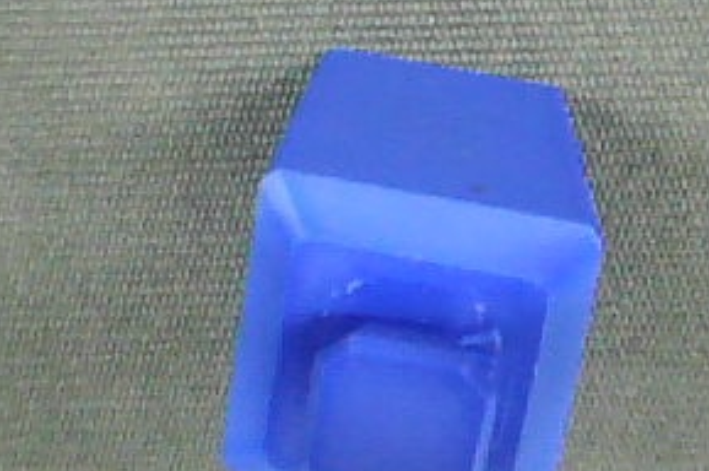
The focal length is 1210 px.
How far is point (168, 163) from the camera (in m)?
0.24
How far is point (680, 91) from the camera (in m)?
0.22
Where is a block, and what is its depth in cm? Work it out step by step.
Location: (423, 271)
Edge pixels: (251, 258), (587, 318)
Size in pixels = √((587 − 251)² + (318 − 258)²) = 341 px
True size ≈ 4.4 cm
Depth = focal length × true size ÷ size in pixels = 1210 × 4.4 ÷ 341 = 15.6 cm
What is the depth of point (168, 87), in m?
0.23
